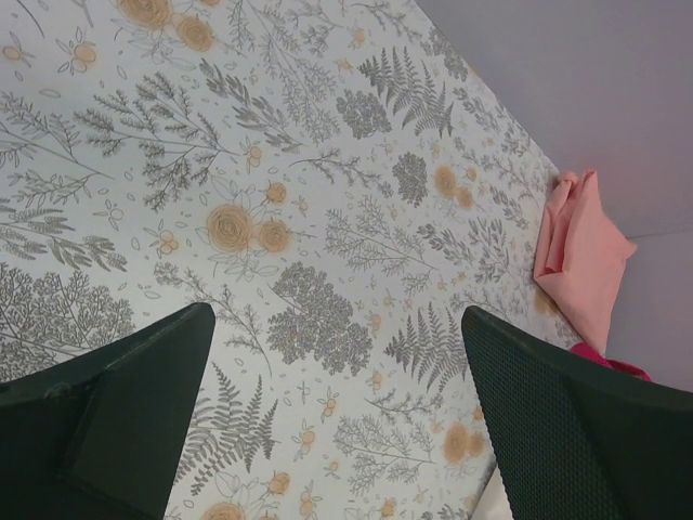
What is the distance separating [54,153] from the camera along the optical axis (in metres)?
0.279

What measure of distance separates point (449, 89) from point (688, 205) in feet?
1.623

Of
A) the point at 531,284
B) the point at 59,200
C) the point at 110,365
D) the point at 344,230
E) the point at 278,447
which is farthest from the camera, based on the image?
the point at 531,284

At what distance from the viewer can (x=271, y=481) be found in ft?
1.169

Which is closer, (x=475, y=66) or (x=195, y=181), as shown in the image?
(x=195, y=181)

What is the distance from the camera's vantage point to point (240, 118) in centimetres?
36.2

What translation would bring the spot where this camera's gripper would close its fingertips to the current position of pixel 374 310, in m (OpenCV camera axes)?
(0.039, 0.030, 0.289)

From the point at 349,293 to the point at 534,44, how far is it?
0.403 m

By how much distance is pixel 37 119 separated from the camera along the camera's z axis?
0.274 m

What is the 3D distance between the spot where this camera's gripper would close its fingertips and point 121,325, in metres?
0.212

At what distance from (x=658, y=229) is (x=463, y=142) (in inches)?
20.29

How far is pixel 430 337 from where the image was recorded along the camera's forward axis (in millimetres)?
487

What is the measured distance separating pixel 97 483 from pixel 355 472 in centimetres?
37.1

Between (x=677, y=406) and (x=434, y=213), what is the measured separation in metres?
0.454

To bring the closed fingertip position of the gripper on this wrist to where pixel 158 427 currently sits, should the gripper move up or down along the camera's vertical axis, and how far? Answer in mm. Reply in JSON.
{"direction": "down", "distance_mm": 24}

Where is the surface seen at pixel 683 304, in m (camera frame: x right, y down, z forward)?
(0.609, 0.072, 0.738)

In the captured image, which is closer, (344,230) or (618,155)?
(344,230)

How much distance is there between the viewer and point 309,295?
39.2 cm

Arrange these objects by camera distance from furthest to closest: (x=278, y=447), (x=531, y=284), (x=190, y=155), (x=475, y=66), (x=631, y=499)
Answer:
1. (x=531, y=284)
2. (x=475, y=66)
3. (x=278, y=447)
4. (x=190, y=155)
5. (x=631, y=499)

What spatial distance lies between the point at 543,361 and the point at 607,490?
0.092 ft

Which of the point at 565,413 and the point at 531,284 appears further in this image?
the point at 531,284

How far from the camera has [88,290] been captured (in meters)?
0.285

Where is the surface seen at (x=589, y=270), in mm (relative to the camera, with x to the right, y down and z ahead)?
(388, 10, 649)

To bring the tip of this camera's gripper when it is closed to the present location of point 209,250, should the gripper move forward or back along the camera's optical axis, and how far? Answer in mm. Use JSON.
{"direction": "forward", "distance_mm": 189}

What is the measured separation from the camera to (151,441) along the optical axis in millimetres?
103

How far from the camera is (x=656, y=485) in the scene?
6.0 cm

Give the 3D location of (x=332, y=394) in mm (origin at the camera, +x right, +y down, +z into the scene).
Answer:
(-5, 123, 400)
